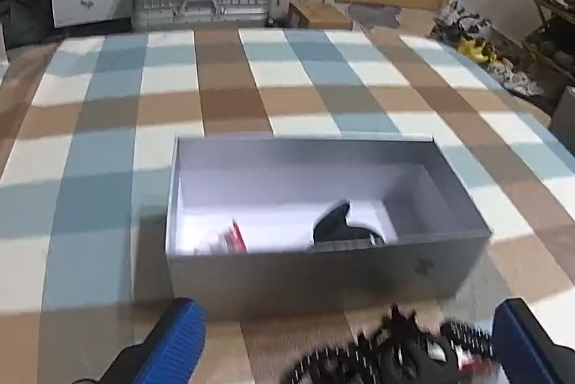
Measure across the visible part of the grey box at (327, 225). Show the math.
True span ≈ 11.5 cm
Endpoints: (323, 138), (331, 311)
Span in the image = √((331 - 323)² + (311 - 138)²) = 173 px
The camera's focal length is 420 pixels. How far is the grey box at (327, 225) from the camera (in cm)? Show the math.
Distance = focal length × true span / span in the image = 420 × 11.5 / 173 = 27.9 cm
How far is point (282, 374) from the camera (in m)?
0.217
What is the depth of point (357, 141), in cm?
28.9
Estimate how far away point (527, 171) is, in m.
0.421
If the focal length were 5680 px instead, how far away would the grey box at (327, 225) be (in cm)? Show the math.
Distance = focal length × true span / span in the image = 5680 × 11.5 / 173 = 377.6 cm
